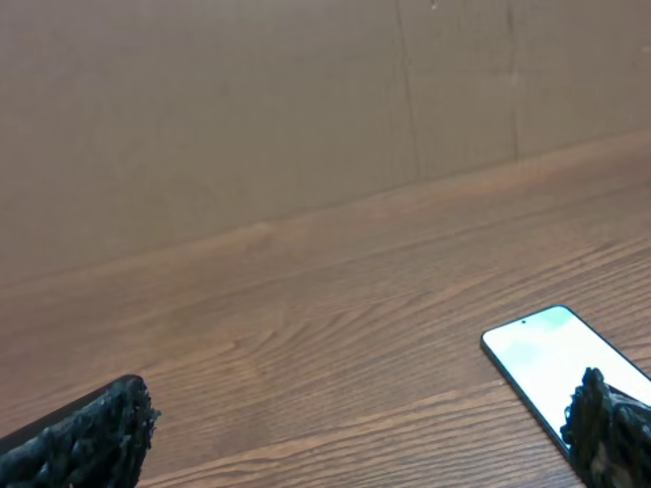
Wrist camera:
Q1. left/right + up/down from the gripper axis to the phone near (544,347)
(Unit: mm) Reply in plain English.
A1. To center the phone near (544,347) on the tool axis, the gripper moves 127 millimeters right and 133 millimeters down.

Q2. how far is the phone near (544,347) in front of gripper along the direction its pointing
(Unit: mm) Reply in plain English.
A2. Depth-wise, along the approach, the phone near (544,347) lies in front of the fingers by 181 millimeters.

